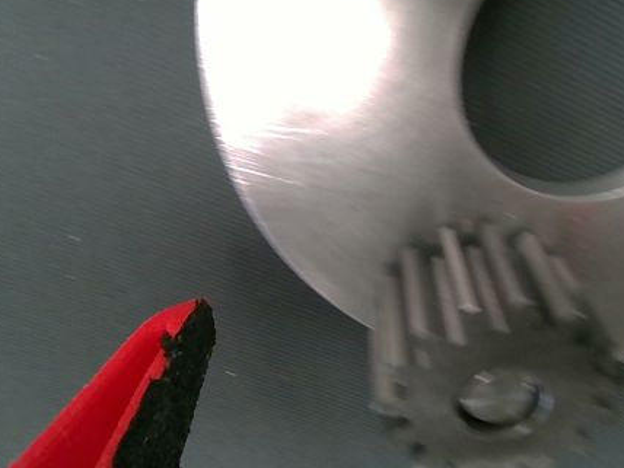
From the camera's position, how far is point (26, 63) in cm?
10.3

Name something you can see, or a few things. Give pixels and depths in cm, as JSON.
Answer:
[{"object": "carrier pin", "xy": [497, 398], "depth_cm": 9.4}]

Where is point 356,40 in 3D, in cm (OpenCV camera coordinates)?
(0.7, -3.2, 9.1)

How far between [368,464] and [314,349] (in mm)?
41

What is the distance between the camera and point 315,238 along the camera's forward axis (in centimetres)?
11.0

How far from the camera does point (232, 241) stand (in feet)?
0.39

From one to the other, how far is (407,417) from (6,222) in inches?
3.43

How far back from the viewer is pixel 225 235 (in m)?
0.12

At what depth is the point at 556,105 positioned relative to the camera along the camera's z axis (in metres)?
0.10

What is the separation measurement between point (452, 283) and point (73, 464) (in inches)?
2.42

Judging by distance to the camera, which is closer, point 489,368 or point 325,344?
point 489,368

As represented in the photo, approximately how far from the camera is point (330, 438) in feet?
0.48

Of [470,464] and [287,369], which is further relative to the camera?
[287,369]

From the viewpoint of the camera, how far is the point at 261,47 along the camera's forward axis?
9.3cm

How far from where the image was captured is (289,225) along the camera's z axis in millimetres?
109

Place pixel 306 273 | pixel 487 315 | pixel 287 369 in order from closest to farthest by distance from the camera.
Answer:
pixel 487 315 → pixel 306 273 → pixel 287 369

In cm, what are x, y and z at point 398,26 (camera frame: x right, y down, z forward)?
(1.4, -3.4, 8.9)

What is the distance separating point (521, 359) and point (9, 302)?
107mm
